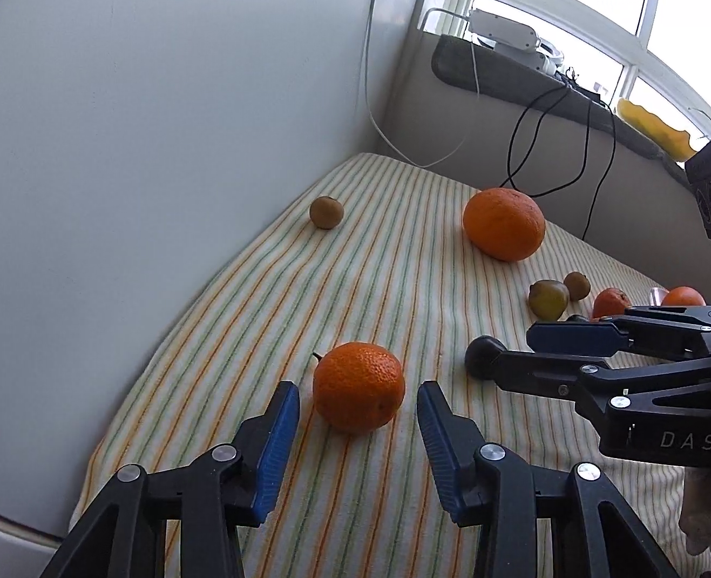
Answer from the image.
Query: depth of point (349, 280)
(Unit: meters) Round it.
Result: 0.20 meters from the camera.
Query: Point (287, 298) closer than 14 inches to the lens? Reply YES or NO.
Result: YES
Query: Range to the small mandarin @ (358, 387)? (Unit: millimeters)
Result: Depth: 115 millimeters.
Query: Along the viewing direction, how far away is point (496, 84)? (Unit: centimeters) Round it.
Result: Looks like 41 centimeters.
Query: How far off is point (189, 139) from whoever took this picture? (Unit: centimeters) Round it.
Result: Roughly 12 centimeters from the viewpoint.
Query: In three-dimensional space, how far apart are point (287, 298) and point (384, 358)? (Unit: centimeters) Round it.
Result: I get 8 centimeters.
